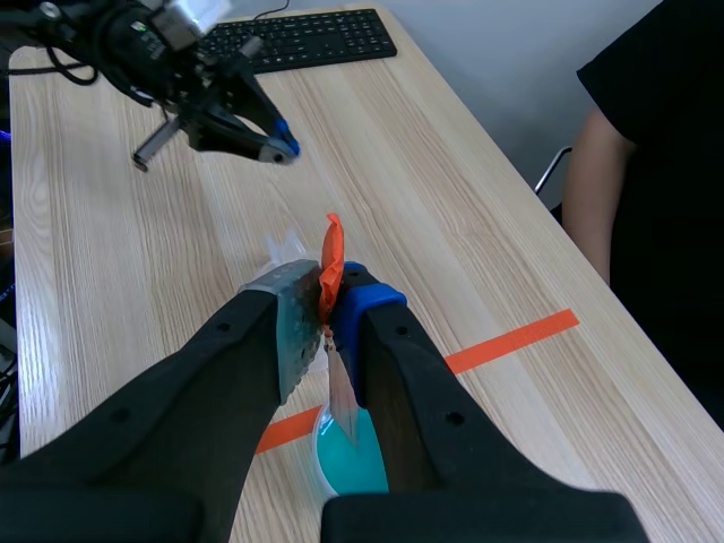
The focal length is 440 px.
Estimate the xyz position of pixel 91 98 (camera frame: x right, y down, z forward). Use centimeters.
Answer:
(-37.9, -23.2, 59.5)

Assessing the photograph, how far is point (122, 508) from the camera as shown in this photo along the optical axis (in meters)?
0.045

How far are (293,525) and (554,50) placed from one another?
834 mm

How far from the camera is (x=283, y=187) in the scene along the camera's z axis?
0.550 metres

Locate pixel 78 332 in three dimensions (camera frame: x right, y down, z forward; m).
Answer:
(-0.282, 0.061, 0.425)

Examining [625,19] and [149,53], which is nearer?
[149,53]

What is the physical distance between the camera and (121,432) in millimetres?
60

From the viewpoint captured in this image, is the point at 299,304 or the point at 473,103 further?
the point at 473,103

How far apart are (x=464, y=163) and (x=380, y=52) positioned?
9.99 inches

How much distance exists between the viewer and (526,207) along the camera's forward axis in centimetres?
57.5

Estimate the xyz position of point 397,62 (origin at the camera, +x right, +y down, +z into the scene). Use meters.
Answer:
(0.046, -0.334, 0.713)

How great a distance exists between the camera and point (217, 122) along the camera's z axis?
345 millimetres

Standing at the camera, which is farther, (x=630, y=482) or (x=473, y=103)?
(x=473, y=103)

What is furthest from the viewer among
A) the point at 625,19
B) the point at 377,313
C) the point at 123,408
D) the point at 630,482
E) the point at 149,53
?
the point at 625,19

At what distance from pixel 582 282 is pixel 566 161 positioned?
0.383 metres

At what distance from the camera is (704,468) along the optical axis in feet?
1.376

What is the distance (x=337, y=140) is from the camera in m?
0.602

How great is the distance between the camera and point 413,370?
77 mm

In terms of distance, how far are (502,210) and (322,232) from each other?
233 mm

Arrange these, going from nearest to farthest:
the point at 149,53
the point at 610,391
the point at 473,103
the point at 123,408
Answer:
the point at 123,408 → the point at 149,53 → the point at 610,391 → the point at 473,103

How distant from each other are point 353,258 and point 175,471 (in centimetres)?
43.9

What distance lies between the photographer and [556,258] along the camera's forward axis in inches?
21.08

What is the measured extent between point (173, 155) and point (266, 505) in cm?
42.3
